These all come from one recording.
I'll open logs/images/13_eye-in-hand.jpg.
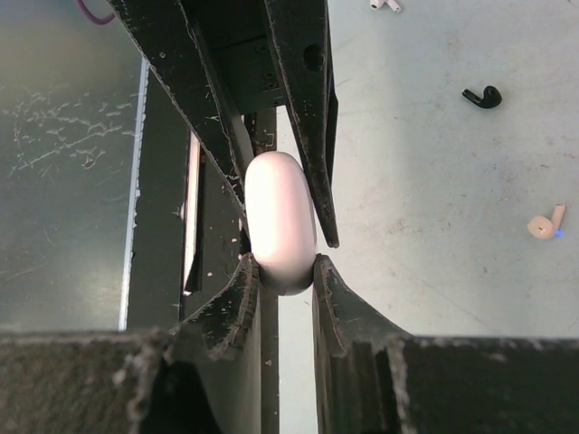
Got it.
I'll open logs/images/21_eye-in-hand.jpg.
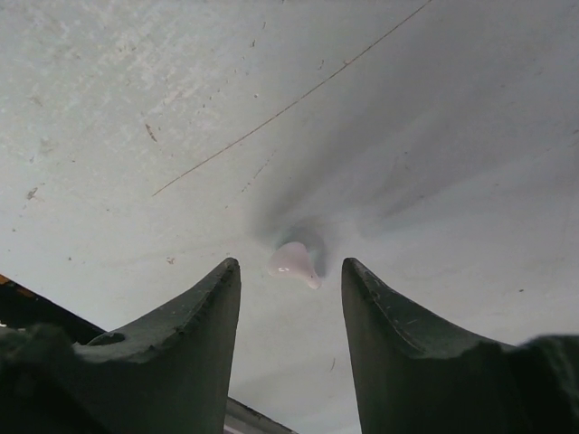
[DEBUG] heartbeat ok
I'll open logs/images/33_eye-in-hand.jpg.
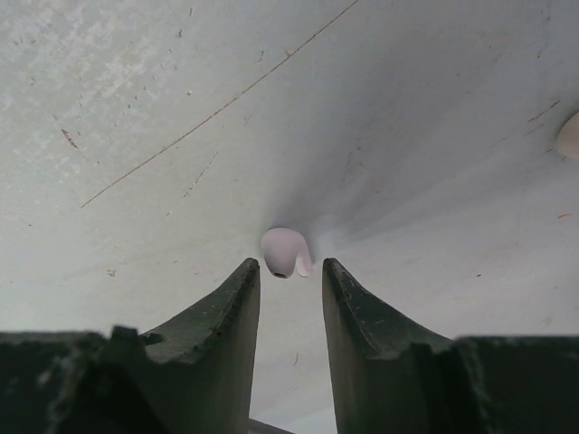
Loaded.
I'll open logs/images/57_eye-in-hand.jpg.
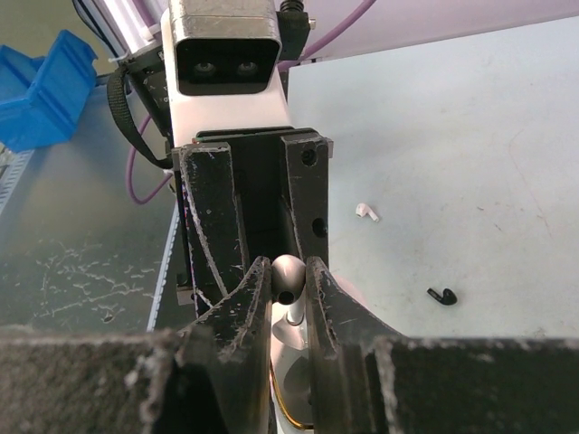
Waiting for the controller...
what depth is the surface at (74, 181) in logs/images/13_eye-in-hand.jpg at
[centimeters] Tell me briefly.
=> The camera is 43.8 cm from the surface at (74, 181) in logs/images/13_eye-in-hand.jpg.
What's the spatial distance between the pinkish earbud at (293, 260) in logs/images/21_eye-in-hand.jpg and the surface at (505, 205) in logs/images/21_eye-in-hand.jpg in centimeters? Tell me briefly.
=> Approximately 8.5 cm.
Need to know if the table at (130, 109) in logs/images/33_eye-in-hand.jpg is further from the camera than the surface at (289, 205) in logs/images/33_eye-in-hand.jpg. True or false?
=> False.
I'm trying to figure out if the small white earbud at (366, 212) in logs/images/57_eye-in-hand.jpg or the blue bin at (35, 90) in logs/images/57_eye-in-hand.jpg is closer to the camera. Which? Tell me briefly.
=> Looks like the small white earbud.
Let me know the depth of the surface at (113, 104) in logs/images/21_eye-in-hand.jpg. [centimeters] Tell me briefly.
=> Looks like 12.4 cm.
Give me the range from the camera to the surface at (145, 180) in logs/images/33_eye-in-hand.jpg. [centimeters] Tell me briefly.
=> It's about 12.5 cm away.
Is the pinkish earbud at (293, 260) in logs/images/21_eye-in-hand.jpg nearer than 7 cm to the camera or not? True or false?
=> False.
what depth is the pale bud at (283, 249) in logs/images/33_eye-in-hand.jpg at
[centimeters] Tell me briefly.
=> The pale bud at (283, 249) in logs/images/33_eye-in-hand.jpg sits about 14.8 cm away.
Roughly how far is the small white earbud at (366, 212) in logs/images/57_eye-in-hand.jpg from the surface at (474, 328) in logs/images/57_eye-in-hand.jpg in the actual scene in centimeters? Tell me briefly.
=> They're about 17.9 cm apart.
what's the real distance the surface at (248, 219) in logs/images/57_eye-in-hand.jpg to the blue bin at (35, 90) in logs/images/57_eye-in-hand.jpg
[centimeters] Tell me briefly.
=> Roughly 66.4 cm in a straight line.
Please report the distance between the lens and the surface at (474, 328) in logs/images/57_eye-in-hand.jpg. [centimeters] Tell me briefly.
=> Estimated at 39.1 cm.
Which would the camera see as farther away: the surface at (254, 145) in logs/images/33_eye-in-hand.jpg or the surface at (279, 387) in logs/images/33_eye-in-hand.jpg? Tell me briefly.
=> The surface at (279, 387) in logs/images/33_eye-in-hand.jpg.
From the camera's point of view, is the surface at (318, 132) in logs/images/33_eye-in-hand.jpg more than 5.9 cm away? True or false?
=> True.
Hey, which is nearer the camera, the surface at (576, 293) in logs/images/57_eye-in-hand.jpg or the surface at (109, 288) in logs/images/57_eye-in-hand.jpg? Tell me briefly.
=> Pretty sure it's the surface at (576, 293) in logs/images/57_eye-in-hand.jpg.
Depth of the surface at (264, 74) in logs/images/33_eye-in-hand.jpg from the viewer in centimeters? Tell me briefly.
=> 10.4 cm.
